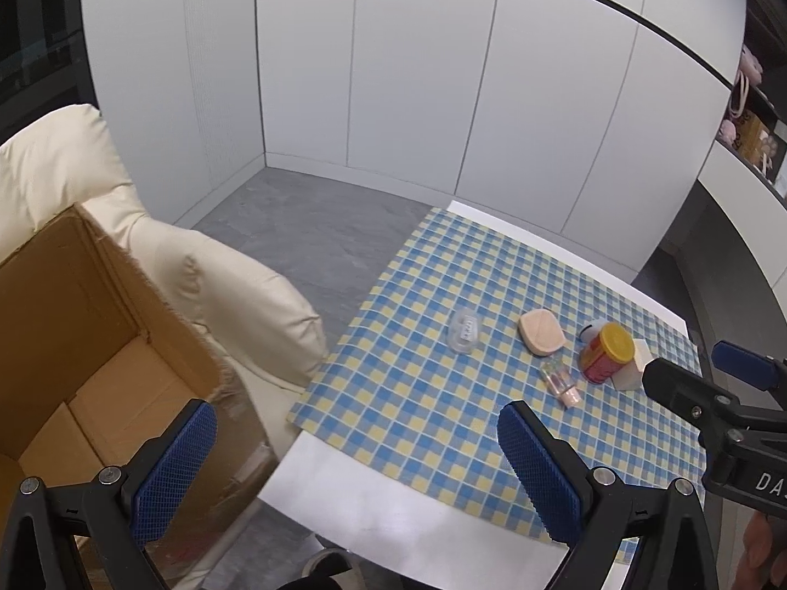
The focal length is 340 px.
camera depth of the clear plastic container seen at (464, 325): 0.369m
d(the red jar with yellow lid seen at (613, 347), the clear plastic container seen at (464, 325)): 0.188m
